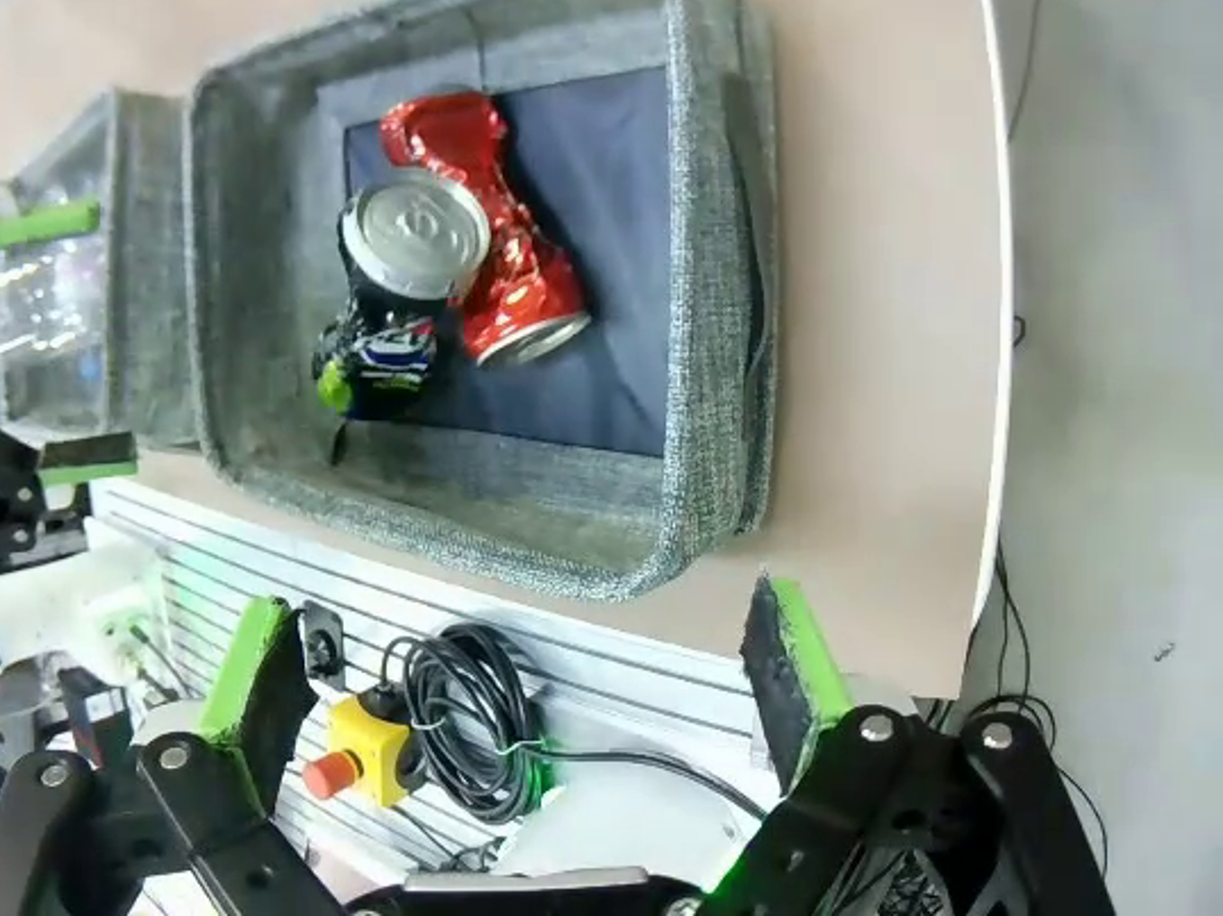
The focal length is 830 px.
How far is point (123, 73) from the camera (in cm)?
62.9
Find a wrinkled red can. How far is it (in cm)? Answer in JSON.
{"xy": [523, 303], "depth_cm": 33.2}
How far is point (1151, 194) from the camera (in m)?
0.712
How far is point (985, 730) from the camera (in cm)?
9.0
